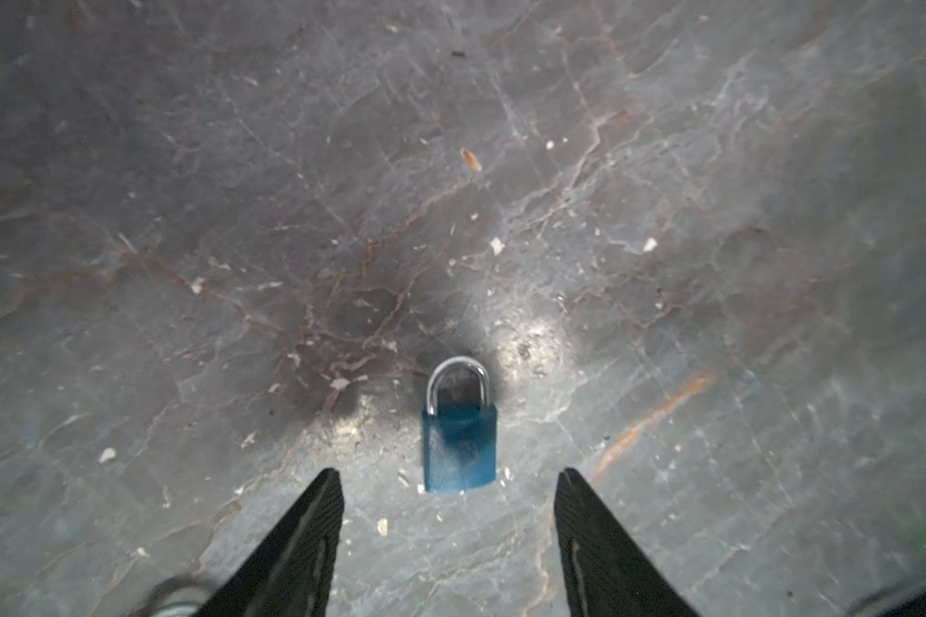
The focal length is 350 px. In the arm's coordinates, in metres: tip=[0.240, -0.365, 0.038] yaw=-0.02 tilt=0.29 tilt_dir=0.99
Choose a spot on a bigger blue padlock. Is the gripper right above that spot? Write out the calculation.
Bigger blue padlock: at (459, 428)
Where the gripper would land: (433, 448)
Offset right in the picture ≈ 0.009 m
Offset up in the picture ≈ 0.005 m
Picture right, in the arm's axes = (cos(yaw), sin(yaw)) = (cos(-0.02), sin(-0.02)) = (1.000, -0.020)
Picture up, in the arm's axes = (-sin(yaw), cos(yaw)) = (0.020, 1.000)
Move = offset right × picture right + offset up × picture up = 0.009 × (1.000, -0.020) + 0.005 × (0.020, 1.000) = (0.009, 0.005) m
Goal = tip + move = (0.240, -0.365) + (0.009, 0.005) = (0.249, -0.360) m
Distance to move = √(0.009² + 0.005²) = 0.010 m
Lined up (within 0.02 m)? 0.010 < 0.02, so yes
